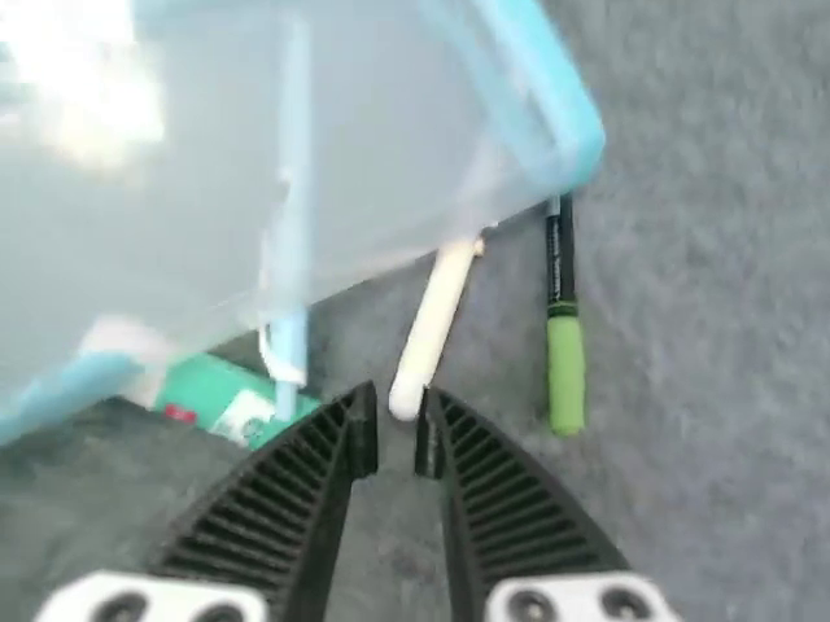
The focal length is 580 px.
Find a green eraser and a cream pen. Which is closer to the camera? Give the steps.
Green eraser: pixel (223, 403), depth ≈ 17.1 cm
Cream pen: pixel (435, 318), depth ≈ 19.8 cm
Compare the depths: 17.1 < 19.8
Closer: green eraser
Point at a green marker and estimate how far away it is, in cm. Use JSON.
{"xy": [560, 325], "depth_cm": 20.9}
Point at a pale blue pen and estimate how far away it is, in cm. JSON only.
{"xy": [295, 195], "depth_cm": 19.6}
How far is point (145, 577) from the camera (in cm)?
7.6
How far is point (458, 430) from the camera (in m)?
0.119
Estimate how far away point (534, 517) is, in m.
0.094
